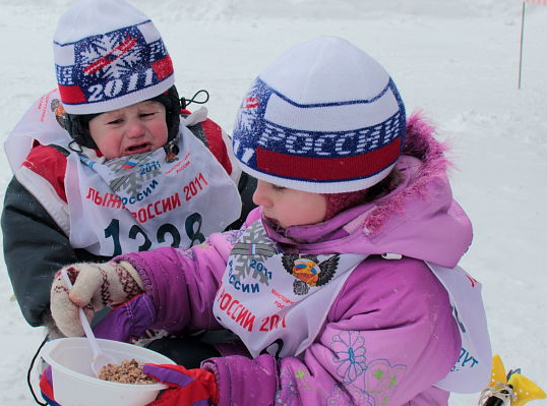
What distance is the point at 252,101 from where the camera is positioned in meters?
1.82

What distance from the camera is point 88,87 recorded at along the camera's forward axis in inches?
91.9

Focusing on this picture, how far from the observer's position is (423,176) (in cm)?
183

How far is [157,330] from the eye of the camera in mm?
2201

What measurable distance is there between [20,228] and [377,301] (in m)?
1.03

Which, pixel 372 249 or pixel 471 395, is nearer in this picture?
pixel 372 249

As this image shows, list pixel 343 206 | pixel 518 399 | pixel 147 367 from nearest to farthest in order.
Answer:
1. pixel 147 367
2. pixel 343 206
3. pixel 518 399

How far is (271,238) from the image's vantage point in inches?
77.2

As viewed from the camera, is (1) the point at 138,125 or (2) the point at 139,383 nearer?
(2) the point at 139,383

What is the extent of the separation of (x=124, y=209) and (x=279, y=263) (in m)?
0.68

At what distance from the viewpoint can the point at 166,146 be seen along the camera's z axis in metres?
2.48

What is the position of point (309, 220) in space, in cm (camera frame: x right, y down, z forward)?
(8, 4, 186)

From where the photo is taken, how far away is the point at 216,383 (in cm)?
164

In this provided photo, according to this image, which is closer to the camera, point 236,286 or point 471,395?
point 236,286

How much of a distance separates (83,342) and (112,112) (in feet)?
2.70

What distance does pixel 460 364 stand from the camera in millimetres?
1877

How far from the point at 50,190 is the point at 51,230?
111 mm

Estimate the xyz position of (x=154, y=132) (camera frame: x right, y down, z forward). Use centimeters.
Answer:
(-33, -19, 245)

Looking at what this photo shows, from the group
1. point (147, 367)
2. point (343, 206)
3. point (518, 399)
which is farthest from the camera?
point (518, 399)

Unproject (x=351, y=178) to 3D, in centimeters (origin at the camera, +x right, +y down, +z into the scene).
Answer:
(16, -5, 180)

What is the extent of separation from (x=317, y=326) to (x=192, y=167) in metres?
0.87

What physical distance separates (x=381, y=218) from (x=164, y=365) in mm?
516

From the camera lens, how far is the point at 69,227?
7.81ft
